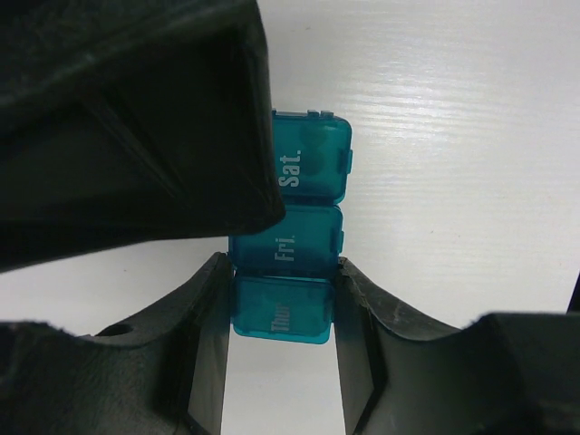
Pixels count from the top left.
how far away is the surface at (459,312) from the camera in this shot About 205 mm.
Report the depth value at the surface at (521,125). About 169 mm.
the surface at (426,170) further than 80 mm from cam Yes.
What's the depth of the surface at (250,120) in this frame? About 73 mm.
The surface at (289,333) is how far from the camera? About 131 mm.
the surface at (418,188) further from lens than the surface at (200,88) Yes.
